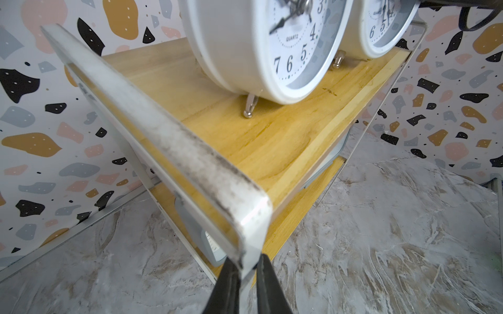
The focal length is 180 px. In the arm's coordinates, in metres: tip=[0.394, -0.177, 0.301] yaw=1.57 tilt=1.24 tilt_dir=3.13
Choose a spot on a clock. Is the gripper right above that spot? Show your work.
Clock: at (264, 46)
Going straight down, the gripper lands at: (248, 263)
Error right in the image ≈ 0.003 m
Error up in the image ≈ 0.048 m
Image right, in the arm's axes = (cos(yaw), sin(yaw)) = (cos(1.57), sin(1.57)) = (0.001, 1.000)
Image up, in the arm's axes = (-sin(yaw), cos(yaw)) = (-1.000, 0.001)
Move = error right * image right + error up * image up = 0.003 * (0.001, 1.000) + 0.048 * (-1.000, 0.001) = (-0.048, 0.003) m
Goal = tip + move = (0.394, -0.177) + (-0.048, 0.003) = (0.346, -0.174) m
Distance to move = sqrt((-0.048)^2 + 0.003^2) = 0.048 m
Lined up (within 0.02 m)? 0.048 >= 0.02, so no
